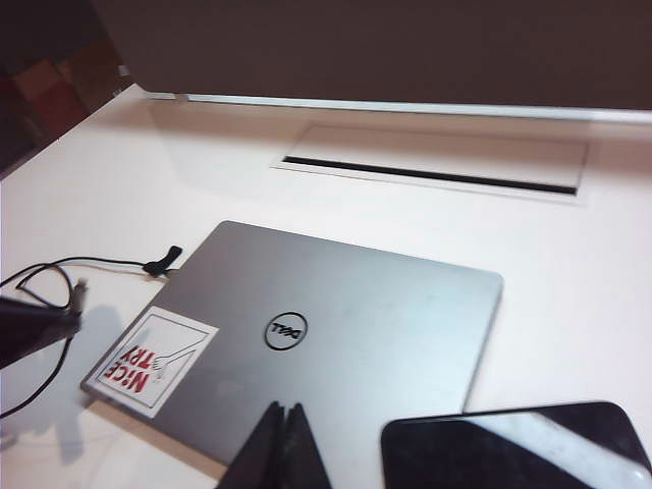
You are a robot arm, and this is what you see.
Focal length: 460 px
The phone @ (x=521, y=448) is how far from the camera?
Approx. 12.0 in.
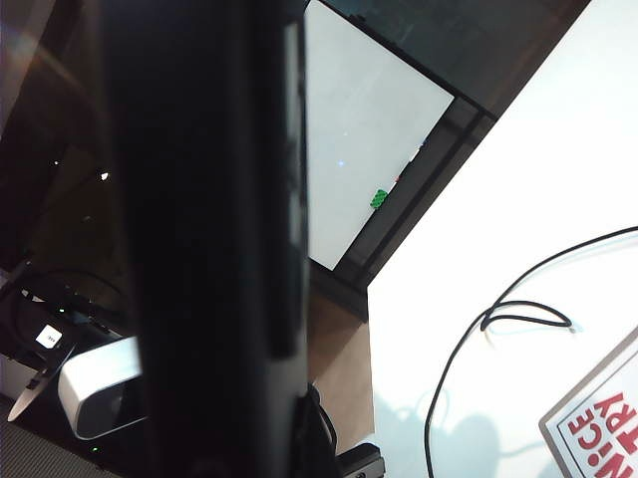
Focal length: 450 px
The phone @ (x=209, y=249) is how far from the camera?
Approx. 2.3 in.
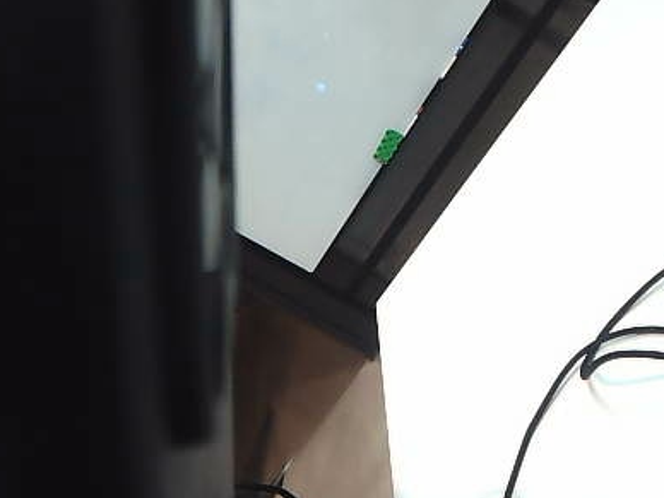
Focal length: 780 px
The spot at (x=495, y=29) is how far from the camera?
Approx. 95.5 in.
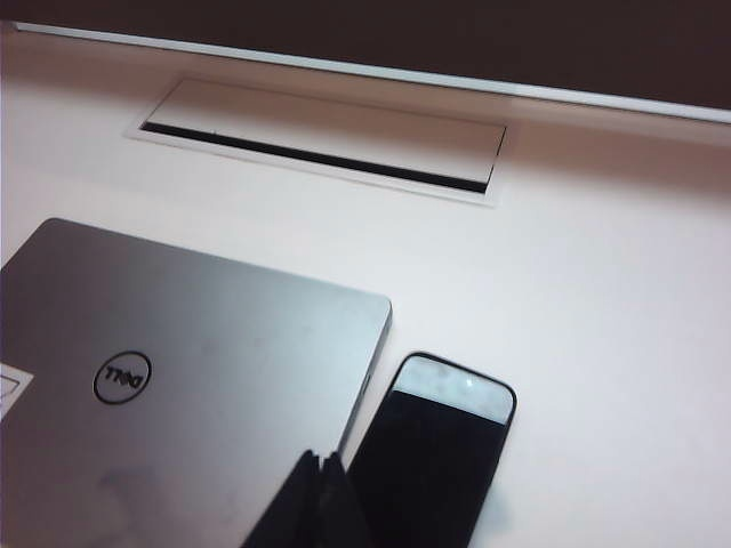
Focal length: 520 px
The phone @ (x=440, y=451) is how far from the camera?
Approx. 12.7 in.
